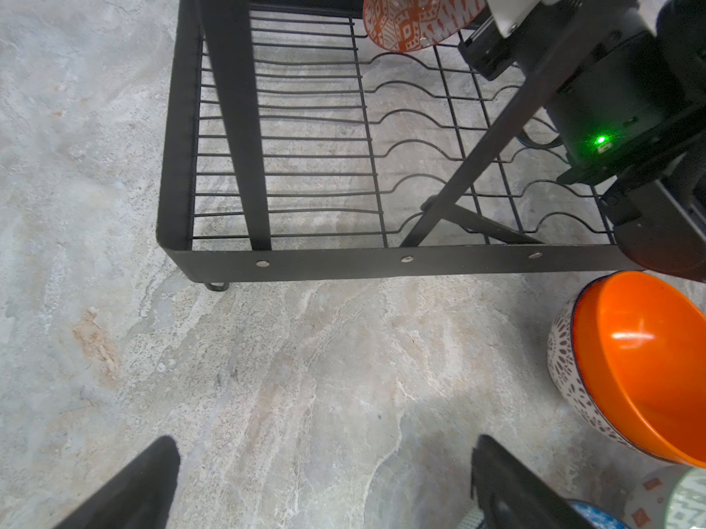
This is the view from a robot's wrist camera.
From the viewpoint of someone looking out from the camera, is the plain orange bowl at (x=659, y=369) on their left or right?
Answer:
right
In a selfie-style mirrored version of this photo, is the plain orange bowl at (x=659, y=369) on the left side?
Answer:
yes
